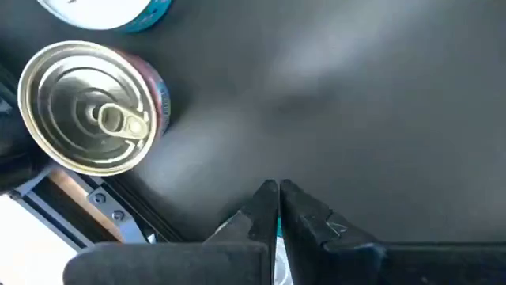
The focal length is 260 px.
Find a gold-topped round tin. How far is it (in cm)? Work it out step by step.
Position in the image: (89, 108)
Edge pixels: (71, 169), (111, 49)
Size in the image = √((111 - 71)² + (169 - 49)²) = 126 px
Actual size ≈ 8.1 cm
Distance = focal length · actual size / size in the image = 260 · 8.1 / 126 = 16.7 cm
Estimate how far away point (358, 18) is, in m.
0.18
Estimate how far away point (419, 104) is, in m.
0.20
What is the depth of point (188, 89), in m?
0.20
